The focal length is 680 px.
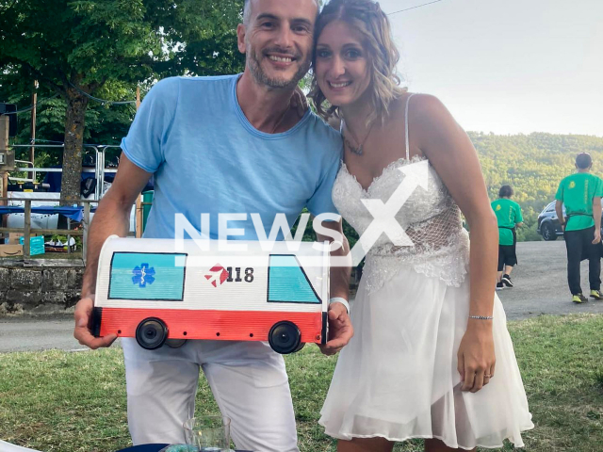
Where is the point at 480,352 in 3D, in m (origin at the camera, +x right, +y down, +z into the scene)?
(0.59, 0.41, 2.20)

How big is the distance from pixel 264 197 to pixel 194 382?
2.20 ft

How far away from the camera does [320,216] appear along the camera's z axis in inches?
96.7

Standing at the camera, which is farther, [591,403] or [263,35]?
[591,403]

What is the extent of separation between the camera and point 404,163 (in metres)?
2.29

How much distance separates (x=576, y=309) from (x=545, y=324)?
159cm

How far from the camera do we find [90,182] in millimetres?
15953

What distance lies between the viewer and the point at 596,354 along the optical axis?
6215 mm

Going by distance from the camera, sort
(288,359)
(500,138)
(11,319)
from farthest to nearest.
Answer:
(500,138), (11,319), (288,359)

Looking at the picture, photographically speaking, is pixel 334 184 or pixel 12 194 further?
pixel 12 194

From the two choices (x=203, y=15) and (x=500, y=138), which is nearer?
(x=203, y=15)

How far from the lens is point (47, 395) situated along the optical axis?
5.49m

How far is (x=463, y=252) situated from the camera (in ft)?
7.78

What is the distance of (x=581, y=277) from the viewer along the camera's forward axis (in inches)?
515

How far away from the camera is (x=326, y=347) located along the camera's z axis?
1.90 metres

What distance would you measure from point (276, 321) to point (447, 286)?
2.53ft

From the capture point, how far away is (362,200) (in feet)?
7.76

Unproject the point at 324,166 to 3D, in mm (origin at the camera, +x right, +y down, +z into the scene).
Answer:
(82, -212, 2395)

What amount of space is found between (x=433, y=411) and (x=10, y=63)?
14.1 meters

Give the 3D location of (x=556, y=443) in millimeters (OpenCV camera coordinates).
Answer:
(1591, 1362, 4215)

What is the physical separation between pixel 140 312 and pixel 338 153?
983 millimetres

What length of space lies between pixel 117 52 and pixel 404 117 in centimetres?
1098

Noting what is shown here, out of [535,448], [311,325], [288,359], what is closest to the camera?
[311,325]
